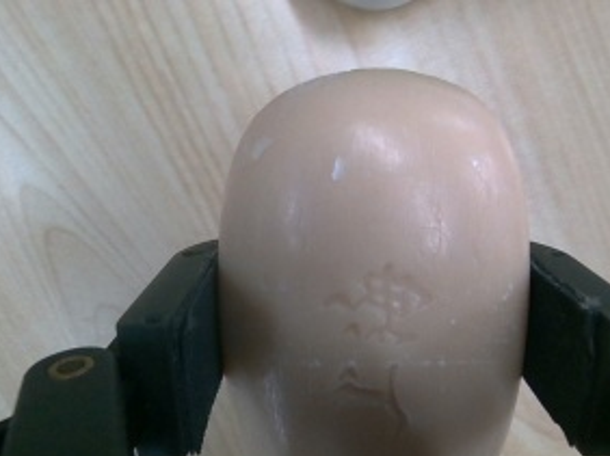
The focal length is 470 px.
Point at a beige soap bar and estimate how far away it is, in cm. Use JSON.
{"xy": [375, 286], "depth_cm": 7.7}
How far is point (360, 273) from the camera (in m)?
0.077
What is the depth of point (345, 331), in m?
0.079
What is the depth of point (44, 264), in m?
0.154
